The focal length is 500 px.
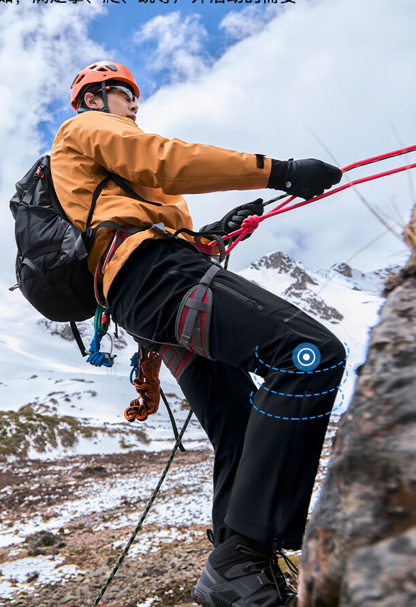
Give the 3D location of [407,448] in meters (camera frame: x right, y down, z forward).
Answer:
(0.48, 0.35, 1.25)

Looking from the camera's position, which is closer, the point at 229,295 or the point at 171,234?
the point at 229,295

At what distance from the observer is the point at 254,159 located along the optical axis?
2742mm

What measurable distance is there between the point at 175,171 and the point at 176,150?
0.12 metres

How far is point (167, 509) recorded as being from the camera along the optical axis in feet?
32.6

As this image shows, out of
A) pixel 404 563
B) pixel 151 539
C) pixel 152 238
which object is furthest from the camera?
pixel 151 539

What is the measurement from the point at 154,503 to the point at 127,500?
1.92 m

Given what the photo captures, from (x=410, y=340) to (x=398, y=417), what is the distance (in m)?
0.26

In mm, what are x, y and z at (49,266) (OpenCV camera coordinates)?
(-995, -237, 3067)

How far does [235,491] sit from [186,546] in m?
5.23

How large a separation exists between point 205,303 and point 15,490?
1663 centimetres

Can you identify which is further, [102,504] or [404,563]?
[102,504]

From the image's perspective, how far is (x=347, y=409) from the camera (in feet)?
4.95

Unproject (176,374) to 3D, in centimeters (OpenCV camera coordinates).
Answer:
(-20, 44, 314)

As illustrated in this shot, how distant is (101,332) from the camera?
129 inches

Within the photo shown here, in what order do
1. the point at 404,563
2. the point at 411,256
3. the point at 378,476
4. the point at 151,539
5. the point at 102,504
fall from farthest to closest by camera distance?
the point at 102,504 → the point at 151,539 → the point at 411,256 → the point at 378,476 → the point at 404,563

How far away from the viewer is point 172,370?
10.1ft

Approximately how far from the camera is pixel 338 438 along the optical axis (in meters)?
1.50

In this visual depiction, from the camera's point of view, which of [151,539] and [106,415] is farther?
[106,415]

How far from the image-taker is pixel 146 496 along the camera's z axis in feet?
42.3

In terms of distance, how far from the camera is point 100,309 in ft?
10.5

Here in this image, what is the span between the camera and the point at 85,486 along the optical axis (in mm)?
16092

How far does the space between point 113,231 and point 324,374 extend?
141 centimetres
